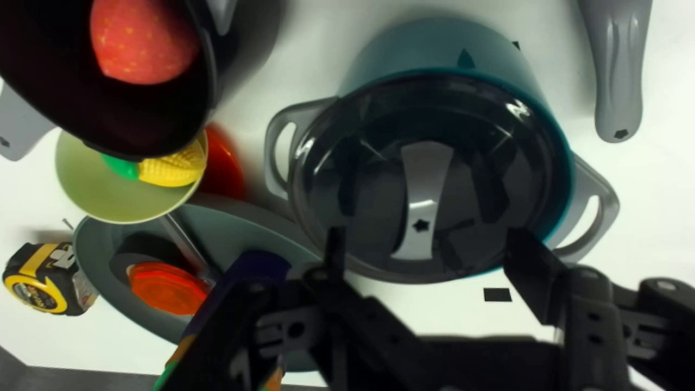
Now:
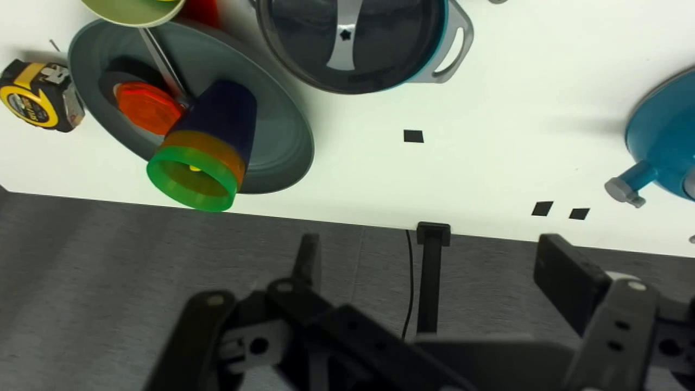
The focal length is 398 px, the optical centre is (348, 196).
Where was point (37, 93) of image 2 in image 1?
[43, 281]
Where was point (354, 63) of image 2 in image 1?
[433, 251]
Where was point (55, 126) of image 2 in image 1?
[65, 311]
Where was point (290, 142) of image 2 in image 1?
hidden
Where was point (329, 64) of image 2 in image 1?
[395, 255]
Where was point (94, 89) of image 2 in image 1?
[105, 271]
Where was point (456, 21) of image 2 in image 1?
[587, 190]
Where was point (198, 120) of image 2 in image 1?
hidden
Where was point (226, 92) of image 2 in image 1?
[256, 268]
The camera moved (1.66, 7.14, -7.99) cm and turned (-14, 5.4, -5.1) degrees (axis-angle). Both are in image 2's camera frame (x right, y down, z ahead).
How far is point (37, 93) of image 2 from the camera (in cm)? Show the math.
Match in image 1: (43, 281)
Lens distortion: small
Without the rotation = (43, 281) rotated by (14, -5.4, 5.1) degrees = (-19, 155)
Shift in y = 155 − 93 = 62 px
Pixels from centre = 155 − 196 = -41 px
Depth = (focal length × move down − pixels from centre × move ahead) ÷ shift = (398 × 7.14 − (-41) × (-7.99)) ÷ 62 = (2841.72 − 327.59) ÷ 62 = 2514.13 ÷ 62 = 40.6 cm
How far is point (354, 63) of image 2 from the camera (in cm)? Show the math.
Match in image 1: (433, 251)
Lens distortion: small
Without the rotation = (433, 251) rotated by (14, -5.4, 5.1) degrees = (393, 159)
Shift in y = 159 − 63 = 96 px
Pixels from centre = 159 − 196 = -37 px
Depth = (focal length × move down − pixels from centre × move ahead) ÷ shift = (398 × 7.14 − (-37) × (-7.99)) ÷ 96 = (2841.72 − 295.63) ÷ 96 = 2546.09 ÷ 96 = 26.5 cm
